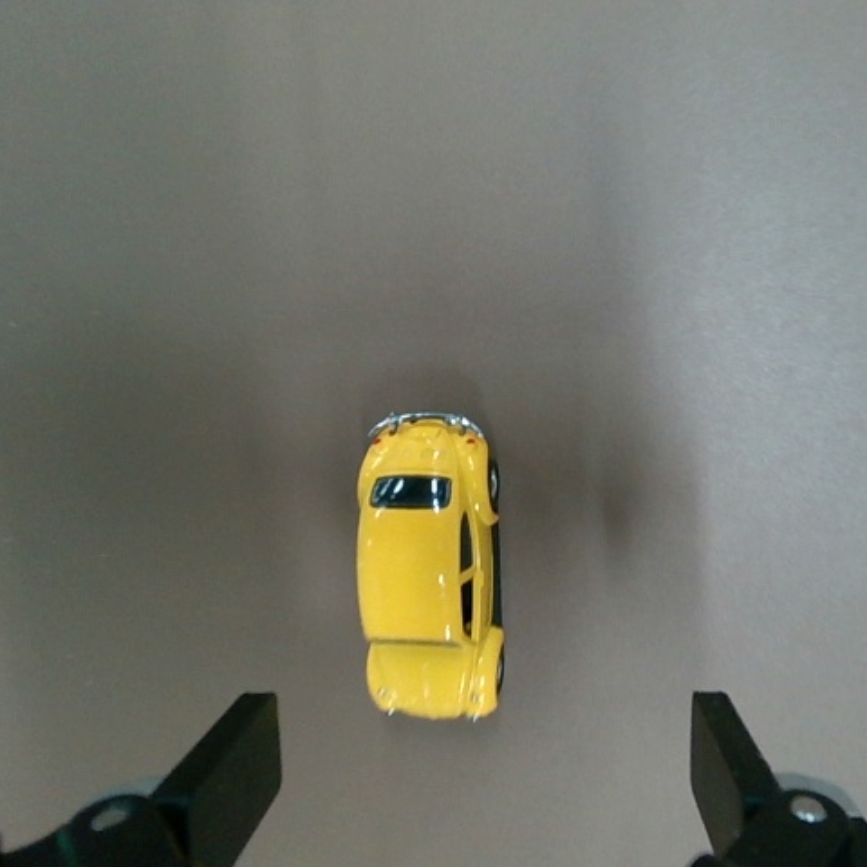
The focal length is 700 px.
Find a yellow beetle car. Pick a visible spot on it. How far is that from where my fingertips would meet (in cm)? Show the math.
Where the fingertips would meet: at (487, 706), depth ≈ 16.4 cm
Yellow beetle car: at (427, 483), depth ≈ 22.4 cm
Ahead = object depth - fingertip depth = 22.4 - 16.4 = 6.0 cm
Right of the fingertips ≈ -2.3 cm
Down from the fingertips ≈ -4.9 cm
Distance = √(ahead² + right² + down²) = √(6.0² + (-2.3)² + (-4.9)²) = 8.1 cm
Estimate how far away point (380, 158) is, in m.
0.238
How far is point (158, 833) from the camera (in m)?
0.100
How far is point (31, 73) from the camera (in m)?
0.250
